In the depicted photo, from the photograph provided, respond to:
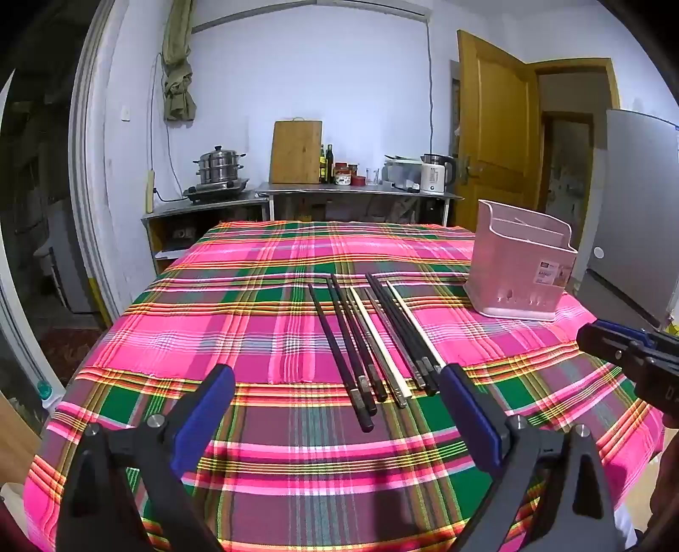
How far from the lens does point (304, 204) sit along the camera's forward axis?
5.172 ft

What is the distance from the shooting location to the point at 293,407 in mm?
189

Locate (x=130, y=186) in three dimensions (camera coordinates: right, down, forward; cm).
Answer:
(-102.3, -52.8, 92.6)

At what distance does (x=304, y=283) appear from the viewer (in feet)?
1.210

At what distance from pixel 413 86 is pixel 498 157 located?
0.772 metres

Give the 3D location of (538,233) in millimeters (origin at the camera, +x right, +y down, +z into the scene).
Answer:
(286, -82, 279)

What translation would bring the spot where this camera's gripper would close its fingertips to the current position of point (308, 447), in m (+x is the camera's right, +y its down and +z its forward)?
(-0.019, 0.073, 0.027)

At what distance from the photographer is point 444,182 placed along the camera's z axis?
1315mm

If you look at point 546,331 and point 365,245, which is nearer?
point 546,331

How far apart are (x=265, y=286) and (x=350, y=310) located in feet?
0.430

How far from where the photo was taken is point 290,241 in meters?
0.538

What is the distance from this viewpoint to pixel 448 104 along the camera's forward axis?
4.744 feet

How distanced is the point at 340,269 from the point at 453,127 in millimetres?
1876

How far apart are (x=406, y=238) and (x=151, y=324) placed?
535mm

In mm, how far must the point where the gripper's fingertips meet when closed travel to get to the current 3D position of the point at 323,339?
135

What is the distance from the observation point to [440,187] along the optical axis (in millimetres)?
1317

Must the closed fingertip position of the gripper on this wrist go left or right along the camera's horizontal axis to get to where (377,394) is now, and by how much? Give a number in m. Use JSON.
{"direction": "right", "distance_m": 0.034}

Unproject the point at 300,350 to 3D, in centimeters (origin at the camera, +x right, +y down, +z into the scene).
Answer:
(-3.4, 5.7, 24.9)

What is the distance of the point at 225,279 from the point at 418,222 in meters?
1.620

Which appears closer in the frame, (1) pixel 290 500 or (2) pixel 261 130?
(1) pixel 290 500

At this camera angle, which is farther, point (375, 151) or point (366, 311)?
point (375, 151)

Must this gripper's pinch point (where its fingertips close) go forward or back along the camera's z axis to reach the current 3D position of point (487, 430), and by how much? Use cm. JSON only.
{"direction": "back", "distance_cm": 6.9}

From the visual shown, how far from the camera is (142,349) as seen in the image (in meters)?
0.227

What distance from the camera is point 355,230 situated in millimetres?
623

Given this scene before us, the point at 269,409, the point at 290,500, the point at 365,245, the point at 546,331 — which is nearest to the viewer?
the point at 290,500

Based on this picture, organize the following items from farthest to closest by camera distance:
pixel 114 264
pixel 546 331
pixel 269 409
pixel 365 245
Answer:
pixel 114 264 > pixel 365 245 > pixel 546 331 > pixel 269 409

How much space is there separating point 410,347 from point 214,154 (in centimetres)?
143.3
